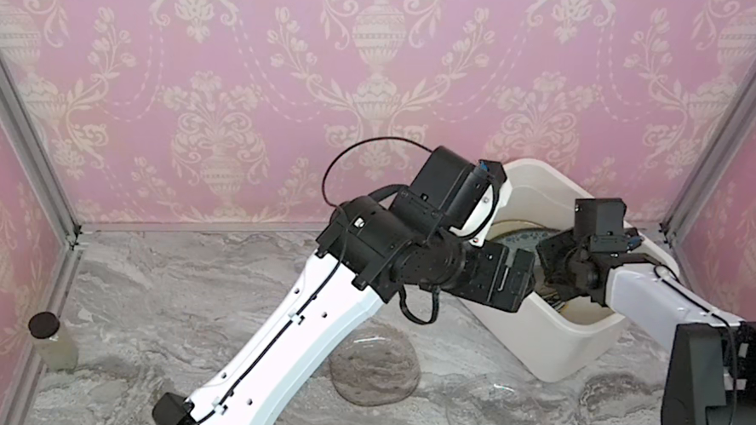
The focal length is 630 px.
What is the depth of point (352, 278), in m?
0.519
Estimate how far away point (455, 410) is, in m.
0.981
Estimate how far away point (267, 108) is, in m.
1.066
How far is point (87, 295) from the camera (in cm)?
113.6
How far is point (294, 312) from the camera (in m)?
0.526
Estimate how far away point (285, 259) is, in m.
1.191
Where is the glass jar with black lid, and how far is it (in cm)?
(60, 351), 98.0 cm
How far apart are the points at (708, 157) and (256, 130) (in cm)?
80.3
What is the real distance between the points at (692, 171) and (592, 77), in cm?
30.8
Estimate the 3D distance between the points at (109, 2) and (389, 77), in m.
0.438
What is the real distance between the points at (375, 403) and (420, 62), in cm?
54.1
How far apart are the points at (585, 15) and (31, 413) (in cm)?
104.8
